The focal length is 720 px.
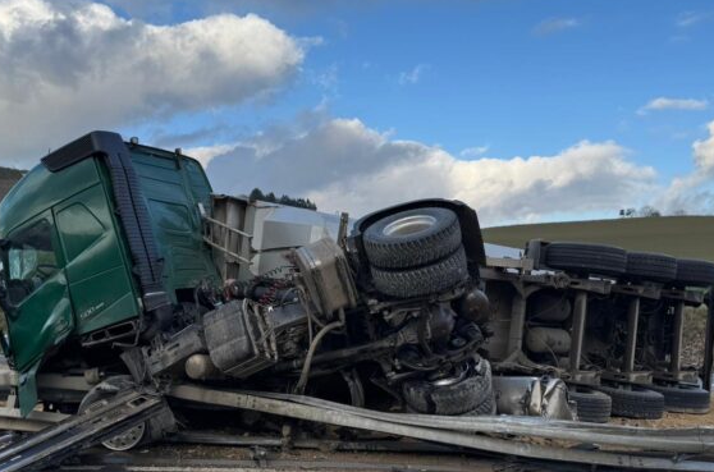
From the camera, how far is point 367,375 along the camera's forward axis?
236 inches

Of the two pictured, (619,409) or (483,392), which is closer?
(483,392)

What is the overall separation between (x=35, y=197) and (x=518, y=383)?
4.48 meters

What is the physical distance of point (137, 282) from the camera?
5.80m

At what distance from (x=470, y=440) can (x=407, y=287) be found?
3.98ft

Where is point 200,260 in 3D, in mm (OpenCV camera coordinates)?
(-1514, 236, 6902)

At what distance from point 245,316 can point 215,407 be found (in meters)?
1.09

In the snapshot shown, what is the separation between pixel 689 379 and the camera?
851 centimetres

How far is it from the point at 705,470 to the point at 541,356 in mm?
2594

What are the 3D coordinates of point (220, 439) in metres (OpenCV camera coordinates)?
(-1.12, 1.67, 5.82)

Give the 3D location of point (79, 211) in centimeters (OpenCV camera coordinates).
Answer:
(-233, -20, 598)

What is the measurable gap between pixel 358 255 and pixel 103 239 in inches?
85.7

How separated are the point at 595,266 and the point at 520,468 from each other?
2797mm

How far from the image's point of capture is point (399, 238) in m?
5.14

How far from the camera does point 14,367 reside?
20.0 feet

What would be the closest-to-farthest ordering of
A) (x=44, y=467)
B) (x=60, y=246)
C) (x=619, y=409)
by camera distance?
(x=44, y=467)
(x=60, y=246)
(x=619, y=409)

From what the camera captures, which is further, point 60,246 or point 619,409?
point 619,409

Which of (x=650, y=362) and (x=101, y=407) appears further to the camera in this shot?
(x=650, y=362)

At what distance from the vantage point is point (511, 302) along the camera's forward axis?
24.7 ft

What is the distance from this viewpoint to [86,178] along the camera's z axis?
5.99 metres

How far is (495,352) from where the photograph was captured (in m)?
7.45

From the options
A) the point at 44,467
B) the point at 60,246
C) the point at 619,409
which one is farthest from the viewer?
the point at 619,409

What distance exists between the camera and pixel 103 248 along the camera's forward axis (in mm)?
5885
